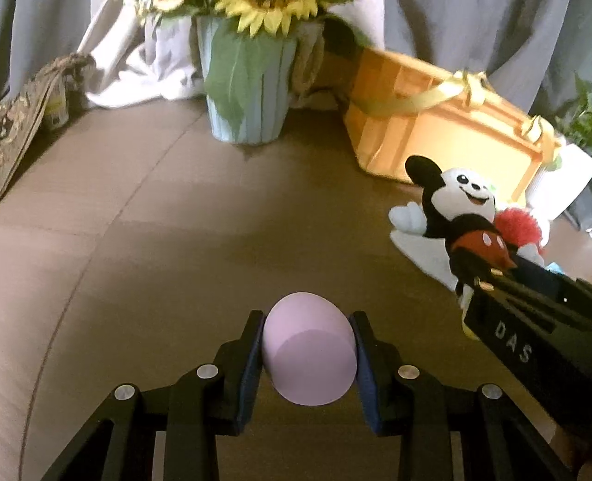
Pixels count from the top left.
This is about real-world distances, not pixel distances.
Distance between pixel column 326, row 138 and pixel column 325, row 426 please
35.9 centimetres
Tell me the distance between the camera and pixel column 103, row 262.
19.0 centimetres
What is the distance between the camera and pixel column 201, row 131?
35.8 centimetres
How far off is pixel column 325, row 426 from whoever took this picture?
13.7 centimetres
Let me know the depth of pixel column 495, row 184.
32.6 centimetres
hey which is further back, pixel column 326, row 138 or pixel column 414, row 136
pixel column 326, row 138
